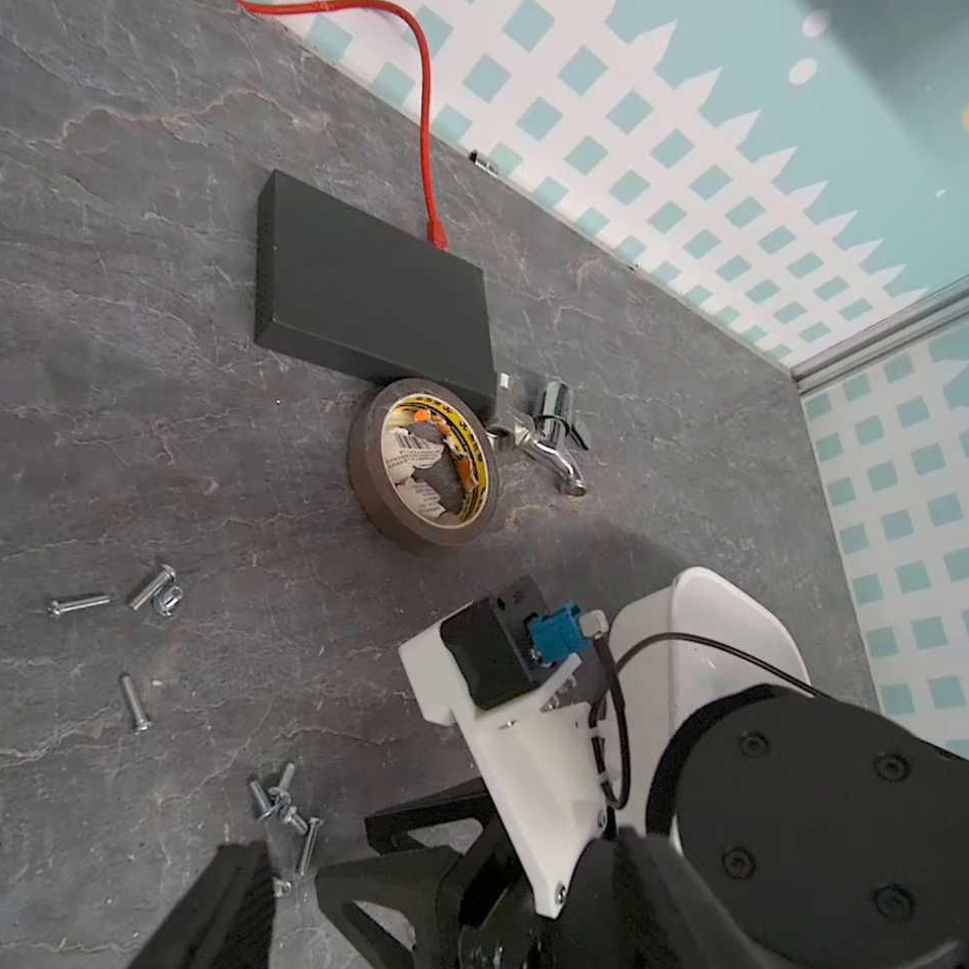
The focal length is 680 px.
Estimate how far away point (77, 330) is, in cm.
31.6
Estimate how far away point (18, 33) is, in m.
0.349
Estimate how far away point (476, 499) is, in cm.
42.2
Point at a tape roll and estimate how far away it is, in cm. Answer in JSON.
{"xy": [414, 427], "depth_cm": 41.9}
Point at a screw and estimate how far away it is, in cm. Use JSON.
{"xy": [893, 900], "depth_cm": 13.7}
